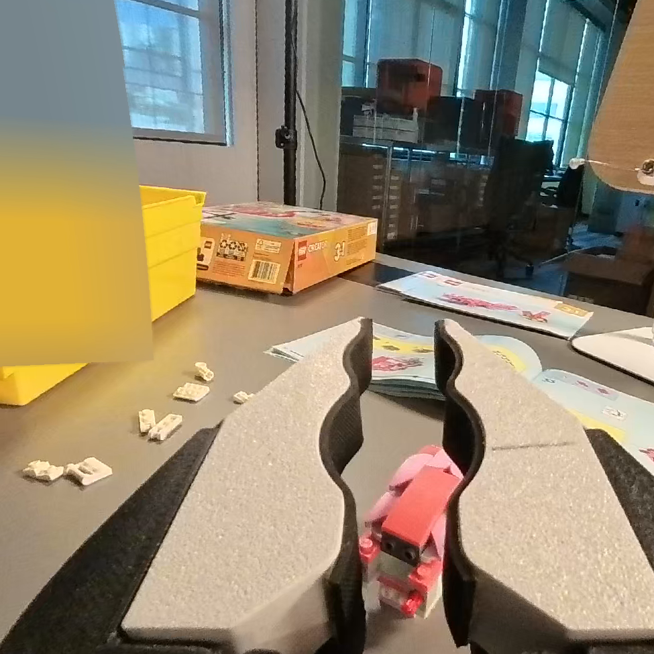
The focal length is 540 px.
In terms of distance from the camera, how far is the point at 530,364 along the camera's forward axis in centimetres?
41.1

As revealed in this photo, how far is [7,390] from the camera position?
1.114 feet

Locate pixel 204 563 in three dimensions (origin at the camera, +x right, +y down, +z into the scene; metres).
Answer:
(-0.015, 0.032, 0.072)

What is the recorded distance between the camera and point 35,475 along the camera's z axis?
0.28 m

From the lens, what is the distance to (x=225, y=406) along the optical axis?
0.35m

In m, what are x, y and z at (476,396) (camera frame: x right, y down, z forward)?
(0.030, 0.014, 0.099)

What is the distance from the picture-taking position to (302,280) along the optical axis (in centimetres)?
61.4

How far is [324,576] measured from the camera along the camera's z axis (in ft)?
0.22

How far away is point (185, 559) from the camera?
7.3cm

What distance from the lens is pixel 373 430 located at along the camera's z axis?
1.078ft

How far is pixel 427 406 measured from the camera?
36.2 centimetres
